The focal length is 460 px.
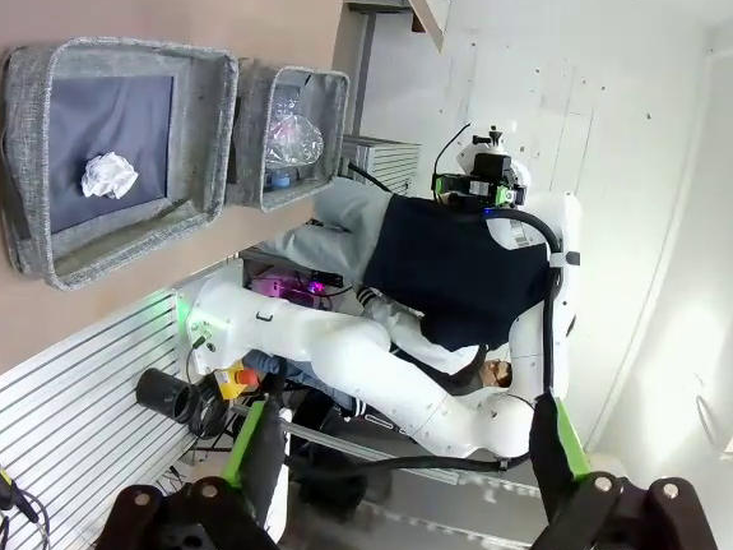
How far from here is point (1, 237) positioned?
339 millimetres

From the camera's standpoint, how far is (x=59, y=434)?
23.70 inches

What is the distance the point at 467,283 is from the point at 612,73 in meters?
2.781

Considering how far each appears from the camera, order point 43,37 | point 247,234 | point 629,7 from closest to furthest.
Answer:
point 43,37 < point 247,234 < point 629,7

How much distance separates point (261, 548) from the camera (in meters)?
0.079

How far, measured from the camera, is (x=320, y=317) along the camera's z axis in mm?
896

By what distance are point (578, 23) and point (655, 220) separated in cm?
161.2

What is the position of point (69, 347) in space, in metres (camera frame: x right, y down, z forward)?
(-0.462, 0.109, 0.609)

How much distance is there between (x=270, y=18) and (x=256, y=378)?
0.790m

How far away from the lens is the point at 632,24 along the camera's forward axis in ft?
8.764

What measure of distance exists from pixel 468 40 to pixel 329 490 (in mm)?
3313

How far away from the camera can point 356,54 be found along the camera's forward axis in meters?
3.201

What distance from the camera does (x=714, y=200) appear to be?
7.977 ft

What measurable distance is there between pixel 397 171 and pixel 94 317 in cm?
208.7

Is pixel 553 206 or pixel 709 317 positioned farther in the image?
pixel 709 317

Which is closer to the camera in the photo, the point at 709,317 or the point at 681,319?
the point at 709,317

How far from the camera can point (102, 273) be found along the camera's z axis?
1.307ft

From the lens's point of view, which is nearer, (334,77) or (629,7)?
(334,77)

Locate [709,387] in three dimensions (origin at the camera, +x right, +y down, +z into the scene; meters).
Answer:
(1.920, 0.619, 2.033)

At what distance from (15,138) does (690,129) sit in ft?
12.559

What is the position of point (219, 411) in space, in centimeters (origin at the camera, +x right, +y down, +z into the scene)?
(-35.9, 33.0, 105.6)

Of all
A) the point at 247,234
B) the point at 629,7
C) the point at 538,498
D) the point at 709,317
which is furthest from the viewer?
the point at 538,498

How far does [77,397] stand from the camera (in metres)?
0.638
